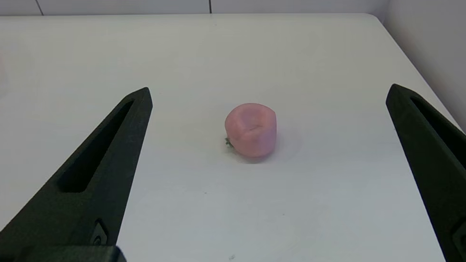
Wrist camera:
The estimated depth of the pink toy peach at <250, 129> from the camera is 345 mm.
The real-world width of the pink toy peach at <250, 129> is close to 57 mm.
